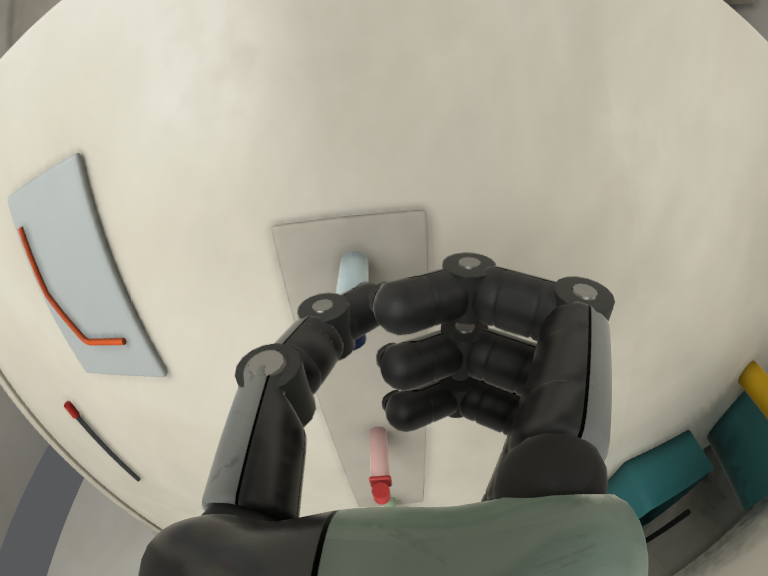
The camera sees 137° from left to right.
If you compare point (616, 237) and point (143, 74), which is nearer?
point (143, 74)

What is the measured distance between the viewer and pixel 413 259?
21.1 centimetres

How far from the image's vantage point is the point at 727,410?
0.49 metres

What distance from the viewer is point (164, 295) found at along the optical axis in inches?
8.61

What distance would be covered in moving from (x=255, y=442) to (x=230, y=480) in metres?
0.01

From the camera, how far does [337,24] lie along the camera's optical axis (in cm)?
13.8

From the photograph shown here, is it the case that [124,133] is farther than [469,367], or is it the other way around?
[124,133]

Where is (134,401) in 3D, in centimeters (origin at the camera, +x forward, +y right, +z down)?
(28.7, -29.8, 13.6)

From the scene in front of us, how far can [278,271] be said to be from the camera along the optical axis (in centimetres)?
21.5

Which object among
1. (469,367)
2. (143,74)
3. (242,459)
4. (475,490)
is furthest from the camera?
(475,490)

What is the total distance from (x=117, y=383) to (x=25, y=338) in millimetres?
188

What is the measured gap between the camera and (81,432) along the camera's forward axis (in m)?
0.34

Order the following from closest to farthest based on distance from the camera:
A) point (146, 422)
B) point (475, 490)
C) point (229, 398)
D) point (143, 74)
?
1. point (143, 74)
2. point (229, 398)
3. point (146, 422)
4. point (475, 490)

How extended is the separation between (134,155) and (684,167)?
1.438 ft

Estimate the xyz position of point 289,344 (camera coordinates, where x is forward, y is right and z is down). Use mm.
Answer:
(98, -30, 18)

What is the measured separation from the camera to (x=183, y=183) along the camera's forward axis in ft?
0.58

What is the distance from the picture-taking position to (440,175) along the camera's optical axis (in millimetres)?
188

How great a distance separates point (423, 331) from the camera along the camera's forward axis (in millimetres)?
242

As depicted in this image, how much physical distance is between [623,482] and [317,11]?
2.758 ft

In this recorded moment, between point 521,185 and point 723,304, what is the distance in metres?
0.40

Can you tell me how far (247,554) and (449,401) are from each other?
0.298 feet

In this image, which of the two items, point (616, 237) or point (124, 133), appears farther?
point (616, 237)

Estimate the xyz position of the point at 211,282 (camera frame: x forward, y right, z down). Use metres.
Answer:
(0.216, -0.128, -0.004)
